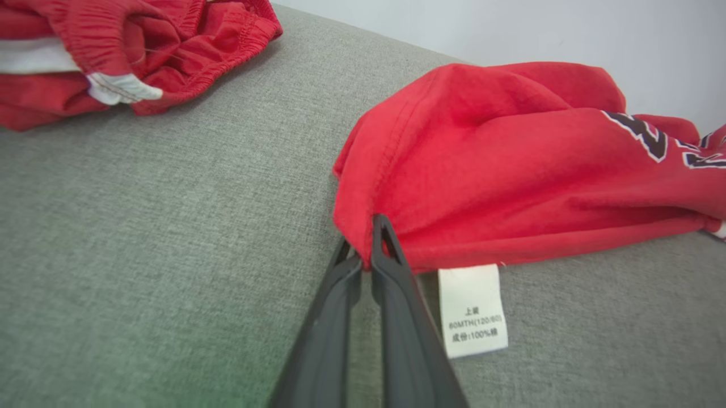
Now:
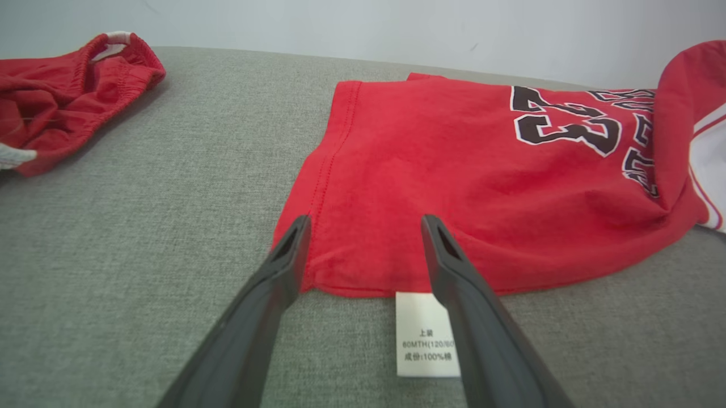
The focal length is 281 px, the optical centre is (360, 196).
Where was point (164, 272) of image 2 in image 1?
[297, 264]
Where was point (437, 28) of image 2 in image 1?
[533, 42]
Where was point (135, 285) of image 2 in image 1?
[266, 274]
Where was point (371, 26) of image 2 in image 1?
[466, 25]
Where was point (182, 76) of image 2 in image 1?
[292, 39]
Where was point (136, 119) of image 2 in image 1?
[252, 76]
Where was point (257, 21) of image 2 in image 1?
out of view
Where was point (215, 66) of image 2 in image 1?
[322, 34]
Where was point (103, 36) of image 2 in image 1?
out of view
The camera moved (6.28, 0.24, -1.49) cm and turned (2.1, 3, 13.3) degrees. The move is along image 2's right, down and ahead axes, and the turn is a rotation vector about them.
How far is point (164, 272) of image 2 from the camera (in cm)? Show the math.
In image 1: (297, 264)
Lens distortion: small
Without the rotation = (297, 264) rotated by (-2.1, -3, -13.3) degrees = (300, 291)
Parallax in x = 300 - 164 = 136 px
Pixels from centre = 300 - 360 = -60 px
Depth = (focal length * move right - pixels from centre * move ahead) / parallax = (281 * 6.28 - (-60) * (-1.49)) / 136 = (1764.68 - 89.4) / 136 = 1675.28 / 136 = 12.3 cm
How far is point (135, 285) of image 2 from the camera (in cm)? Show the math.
In image 1: (266, 274)
Lens distortion: small
Without the rotation = (266, 274) rotated by (-2.1, -3, -13.3) degrees = (271, 309)
Parallax in x = 271 - 135 = 136 px
Pixels from centre = 271 - 360 = -89 px
Depth = (focal length * move right - pixels from centre * move ahead) / parallax = (281 * 6.28 - (-89) * (-1.49)) / 136 = (1764.68 - 132.61) / 136 = 1632.07 / 136 = 12.0 cm
